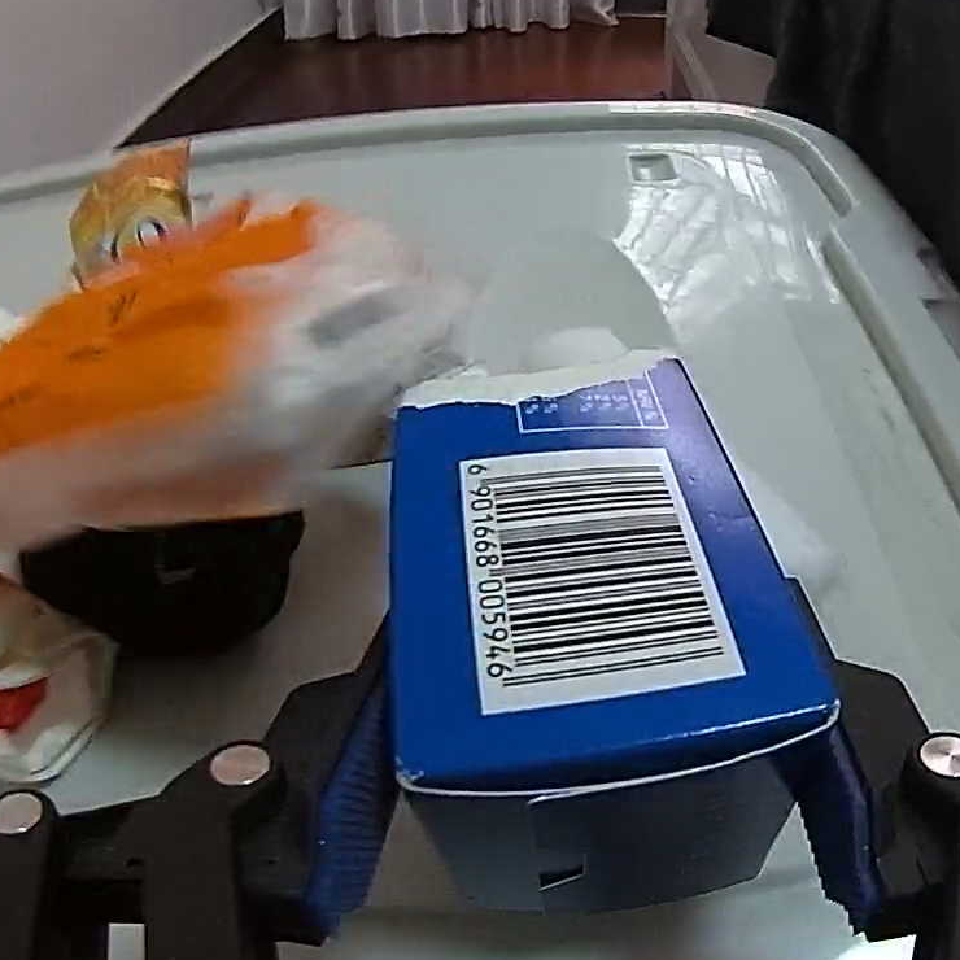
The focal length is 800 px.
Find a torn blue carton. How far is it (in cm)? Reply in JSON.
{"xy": [607, 671], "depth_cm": 8.3}
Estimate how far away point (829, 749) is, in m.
0.081
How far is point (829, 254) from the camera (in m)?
0.307
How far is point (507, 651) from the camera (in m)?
0.086
